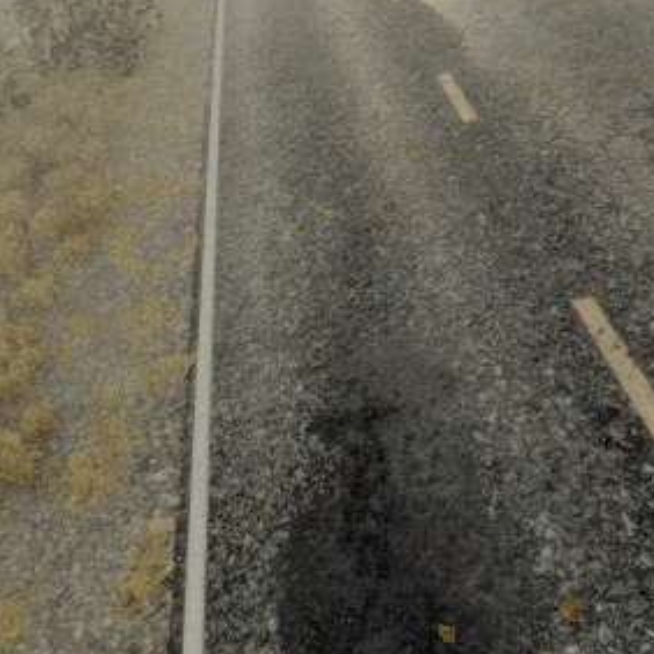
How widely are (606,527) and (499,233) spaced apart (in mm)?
3291

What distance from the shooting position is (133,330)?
29.5 ft

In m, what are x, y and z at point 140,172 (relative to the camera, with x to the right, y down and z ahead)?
(-3.16, -2.60, 11.93)

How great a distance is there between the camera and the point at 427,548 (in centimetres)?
589

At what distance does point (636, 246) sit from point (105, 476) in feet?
17.8

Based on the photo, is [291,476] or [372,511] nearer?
[372,511]

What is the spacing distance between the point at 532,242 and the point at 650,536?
313 cm

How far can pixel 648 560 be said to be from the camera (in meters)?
5.48

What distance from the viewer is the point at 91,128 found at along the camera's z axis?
1389 cm

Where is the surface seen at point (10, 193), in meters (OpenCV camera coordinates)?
(-5.37, -2.23, 11.66)

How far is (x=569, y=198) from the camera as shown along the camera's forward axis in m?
8.17

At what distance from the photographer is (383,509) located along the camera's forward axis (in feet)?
20.4

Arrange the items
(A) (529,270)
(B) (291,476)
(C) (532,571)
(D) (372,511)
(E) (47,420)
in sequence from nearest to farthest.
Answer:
1. (C) (532,571)
2. (D) (372,511)
3. (B) (291,476)
4. (A) (529,270)
5. (E) (47,420)

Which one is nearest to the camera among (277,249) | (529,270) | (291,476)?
(291,476)

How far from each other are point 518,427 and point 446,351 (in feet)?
3.31

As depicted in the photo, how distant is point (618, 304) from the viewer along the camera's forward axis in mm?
7003

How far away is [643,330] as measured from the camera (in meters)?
6.75

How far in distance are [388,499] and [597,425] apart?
64.6 inches

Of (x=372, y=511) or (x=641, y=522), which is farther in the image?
(x=372, y=511)

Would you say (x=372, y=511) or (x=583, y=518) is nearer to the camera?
(x=583, y=518)

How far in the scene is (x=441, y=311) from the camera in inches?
295

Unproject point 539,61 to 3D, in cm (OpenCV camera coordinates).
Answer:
(282, -368, 1039)

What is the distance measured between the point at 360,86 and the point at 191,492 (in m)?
7.09
